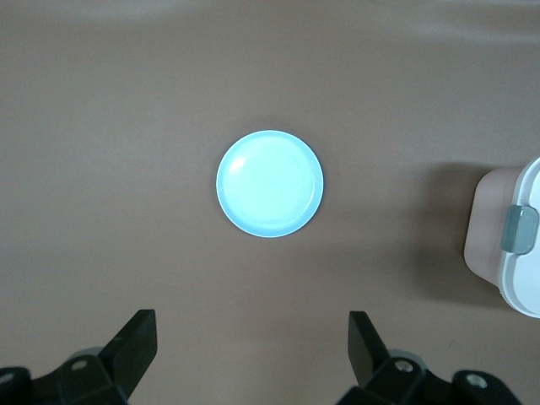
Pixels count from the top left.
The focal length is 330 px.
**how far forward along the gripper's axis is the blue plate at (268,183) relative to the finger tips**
42.5 centimetres or so.

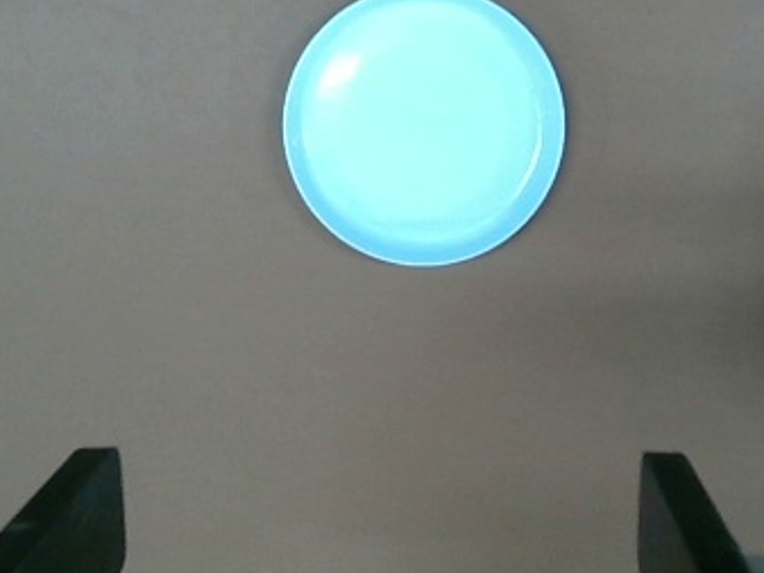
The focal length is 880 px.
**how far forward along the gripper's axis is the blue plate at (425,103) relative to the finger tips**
43.7 centimetres or so.

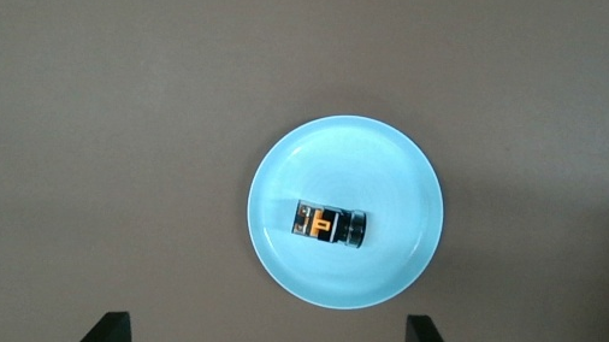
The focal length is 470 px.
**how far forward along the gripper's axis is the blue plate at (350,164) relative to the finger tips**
29.7 centimetres or so.

